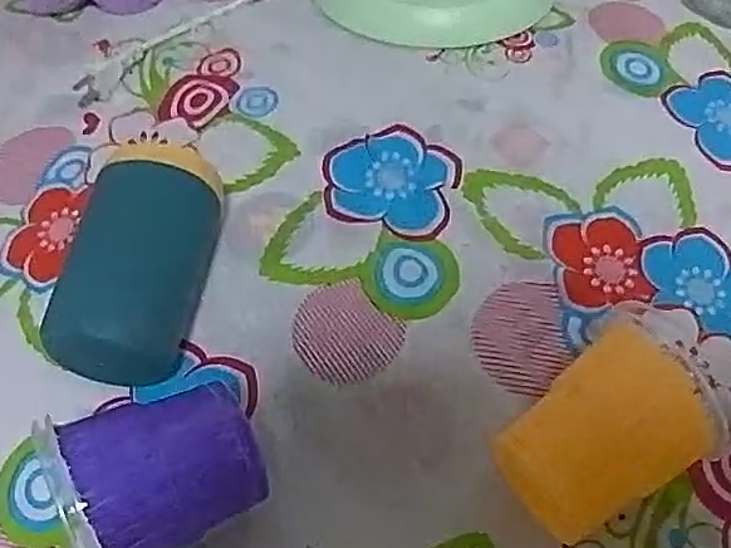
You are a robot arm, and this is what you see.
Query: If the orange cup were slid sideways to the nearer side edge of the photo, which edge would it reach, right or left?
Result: right
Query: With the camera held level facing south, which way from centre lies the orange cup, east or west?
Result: west
